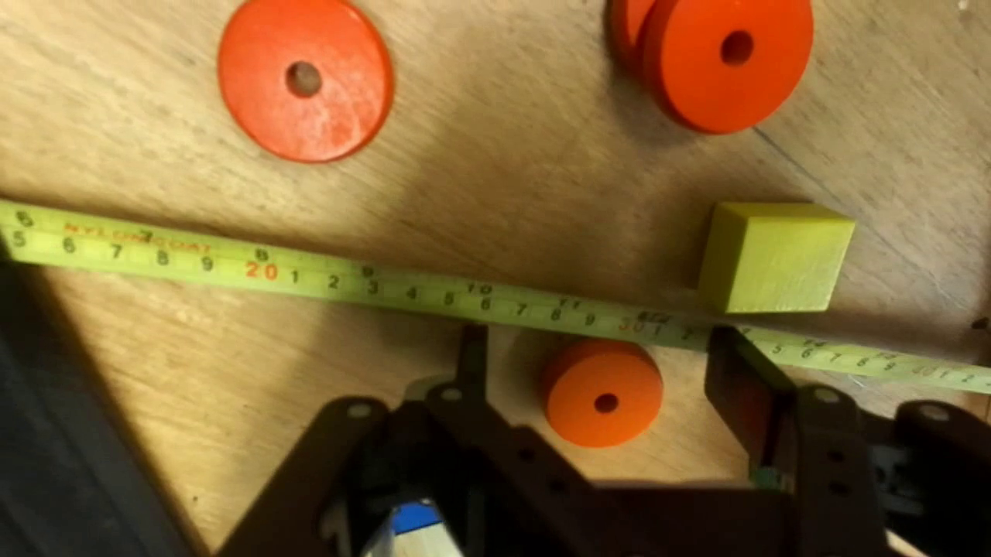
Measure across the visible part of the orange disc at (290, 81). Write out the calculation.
Physical span ~ 3.4 cm
Endpoints: (219, 81), (392, 81)
Span in pixels = 392 - 219 = 173 px
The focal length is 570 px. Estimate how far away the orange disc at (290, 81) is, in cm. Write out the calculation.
Distance = focal length * physical span / span in pixels = 570 * 3.4 / 173 = 11.2 cm
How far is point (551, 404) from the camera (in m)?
0.158
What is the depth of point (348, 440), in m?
0.104
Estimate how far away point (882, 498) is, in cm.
11.6
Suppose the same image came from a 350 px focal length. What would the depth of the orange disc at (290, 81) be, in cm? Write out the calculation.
Distance = focal length * physical span / span in pixels = 350 * 3.4 / 173 = 6.9 cm
